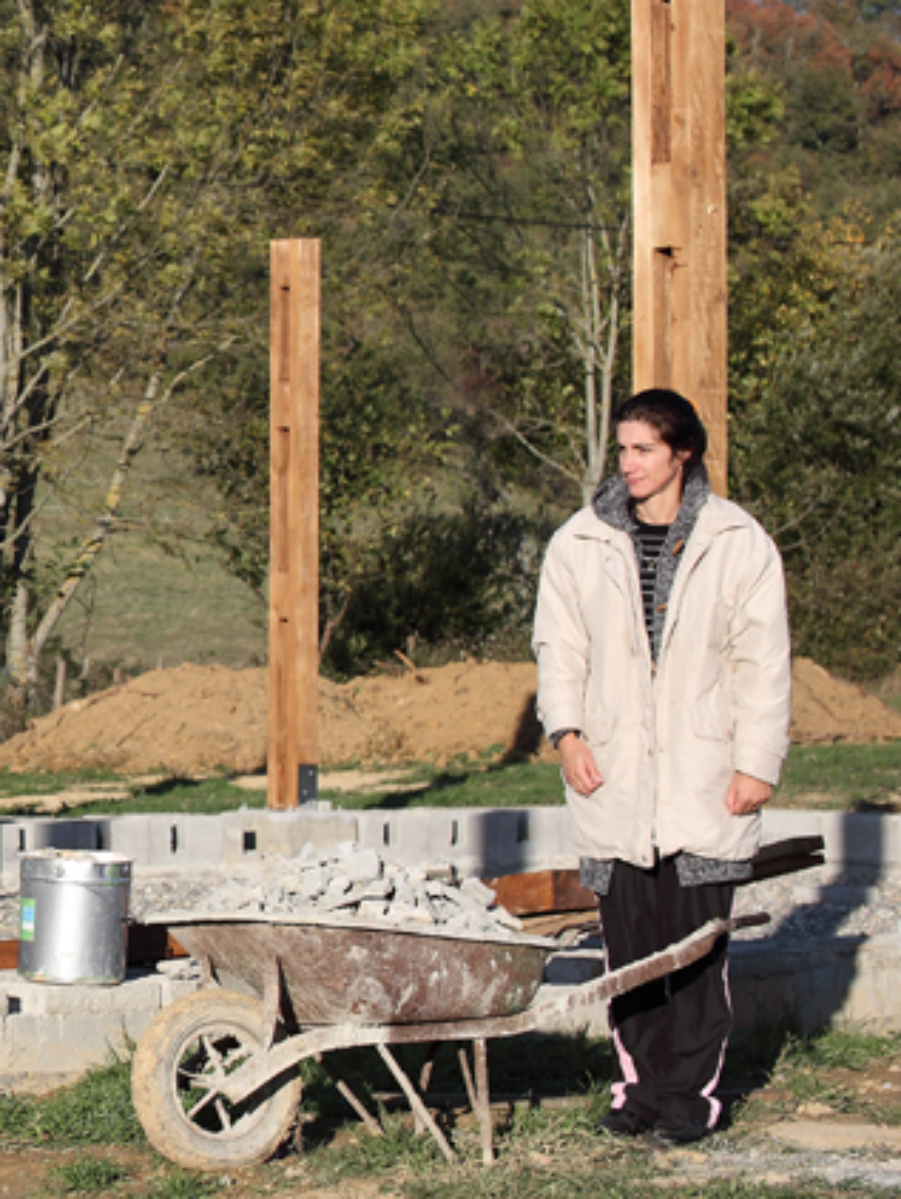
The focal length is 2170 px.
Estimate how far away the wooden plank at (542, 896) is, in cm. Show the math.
Endpoints: (497, 901), (592, 891)
Real size ≈ 29.6 cm
Apparent size = √((592 - 497)² + (901 - 891)²) = 96 px
Distance from the camera = focal length × real size / apparent size = 2170 × 29.6 / 96 = 669.1 cm
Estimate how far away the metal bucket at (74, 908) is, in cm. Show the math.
Endpoints: (74, 850), (74, 983)
Real size ≈ 35.2 cm
Apparent size = 983 - 850 = 133 px
Distance from the camera = focal length × real size / apparent size = 2170 × 35.2 / 133 = 574.3 cm
